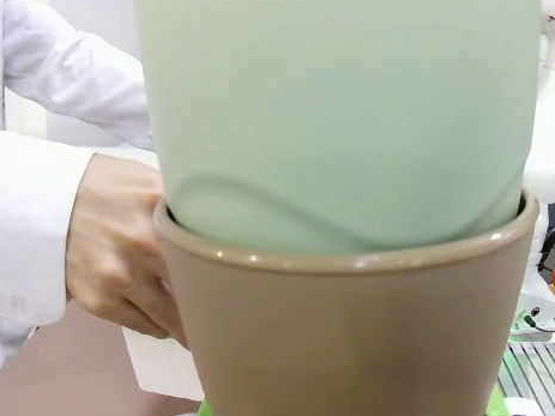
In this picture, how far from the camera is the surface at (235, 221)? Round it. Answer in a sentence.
The depth at the surface at (235, 221) is 7 cm.
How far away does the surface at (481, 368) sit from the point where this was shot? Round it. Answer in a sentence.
In this image, the depth of the surface at (481, 368) is roughly 7 cm.
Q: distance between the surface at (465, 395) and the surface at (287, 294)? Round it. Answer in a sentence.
From the surface at (465, 395) to the surface at (287, 294) it is 4 cm.
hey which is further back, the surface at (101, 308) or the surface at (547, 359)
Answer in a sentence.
Of the surface at (101, 308) and the surface at (547, 359), the more distant from the viewpoint is the surface at (547, 359).
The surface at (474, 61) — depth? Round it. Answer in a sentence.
The surface at (474, 61) lies at roughly 6 cm from the camera.
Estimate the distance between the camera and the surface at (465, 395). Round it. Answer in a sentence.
The surface at (465, 395) lies at roughly 8 cm from the camera.
